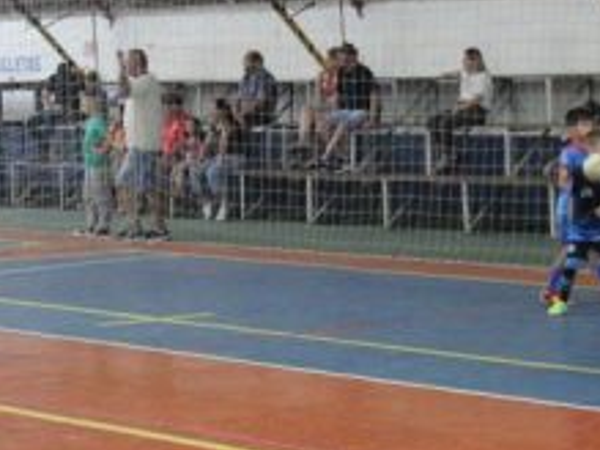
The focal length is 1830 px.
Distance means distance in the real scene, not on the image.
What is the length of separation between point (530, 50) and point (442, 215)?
2.89 m

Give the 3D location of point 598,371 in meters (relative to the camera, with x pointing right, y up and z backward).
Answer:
(2.20, -1.08, -13.35)

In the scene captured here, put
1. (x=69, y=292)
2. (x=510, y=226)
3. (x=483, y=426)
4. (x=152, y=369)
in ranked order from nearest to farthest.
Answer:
1. (x=483, y=426)
2. (x=152, y=369)
3. (x=69, y=292)
4. (x=510, y=226)

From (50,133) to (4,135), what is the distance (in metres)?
1.78

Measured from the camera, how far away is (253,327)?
16323 millimetres

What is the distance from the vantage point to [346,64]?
1058 inches

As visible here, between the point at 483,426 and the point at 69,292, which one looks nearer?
the point at 483,426

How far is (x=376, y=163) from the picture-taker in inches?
1075

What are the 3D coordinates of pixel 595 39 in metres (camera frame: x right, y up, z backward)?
(4.20, 2.63, -25.89)

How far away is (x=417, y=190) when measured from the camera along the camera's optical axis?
1036 inches

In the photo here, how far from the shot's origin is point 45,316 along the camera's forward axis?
57.6ft

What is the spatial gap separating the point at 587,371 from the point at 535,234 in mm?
11535

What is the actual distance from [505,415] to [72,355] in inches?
178

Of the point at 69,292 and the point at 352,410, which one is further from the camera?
the point at 69,292

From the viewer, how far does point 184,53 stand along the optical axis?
32.9 metres

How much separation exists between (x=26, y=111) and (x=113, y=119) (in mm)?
10196

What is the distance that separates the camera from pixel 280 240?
995 inches

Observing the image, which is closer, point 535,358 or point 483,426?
point 483,426

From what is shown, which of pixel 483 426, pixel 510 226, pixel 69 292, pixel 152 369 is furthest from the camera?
pixel 510 226

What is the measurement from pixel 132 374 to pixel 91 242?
38.6 feet

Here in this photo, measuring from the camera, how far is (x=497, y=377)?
1322 cm

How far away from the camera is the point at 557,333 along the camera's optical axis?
15.4 metres

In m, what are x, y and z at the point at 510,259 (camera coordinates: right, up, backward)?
(2.52, -0.41, -21.74)
